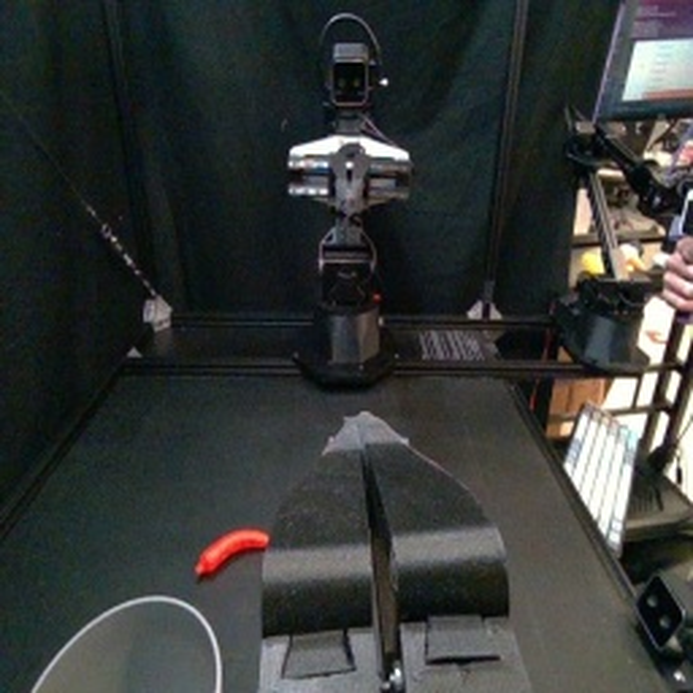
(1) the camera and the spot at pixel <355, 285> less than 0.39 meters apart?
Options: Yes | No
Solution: No
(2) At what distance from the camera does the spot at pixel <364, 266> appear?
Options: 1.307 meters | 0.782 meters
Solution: 0.782 meters
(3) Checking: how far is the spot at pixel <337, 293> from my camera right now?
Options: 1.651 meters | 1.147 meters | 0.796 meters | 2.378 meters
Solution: 0.796 meters
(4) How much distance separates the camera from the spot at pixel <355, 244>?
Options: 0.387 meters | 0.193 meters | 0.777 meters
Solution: 0.777 meters
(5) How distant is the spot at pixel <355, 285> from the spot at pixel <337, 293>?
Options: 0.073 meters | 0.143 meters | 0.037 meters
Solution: 0.037 meters
